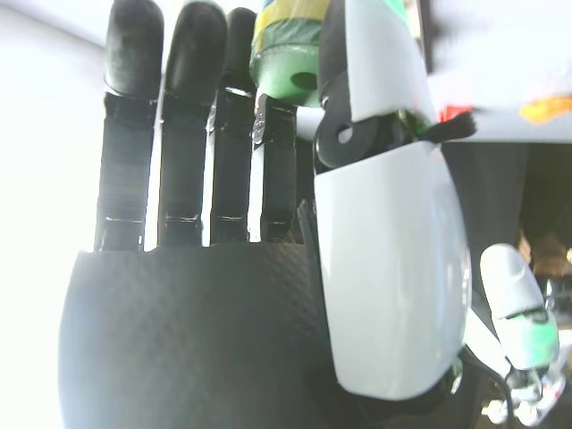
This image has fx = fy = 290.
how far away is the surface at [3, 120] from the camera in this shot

0.261 meters.

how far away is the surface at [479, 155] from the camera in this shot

0.778 meters.

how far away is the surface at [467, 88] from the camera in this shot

0.328 meters.

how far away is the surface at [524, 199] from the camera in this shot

0.829 meters.

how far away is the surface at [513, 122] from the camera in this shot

0.448 meters.

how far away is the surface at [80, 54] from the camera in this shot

0.298 meters.

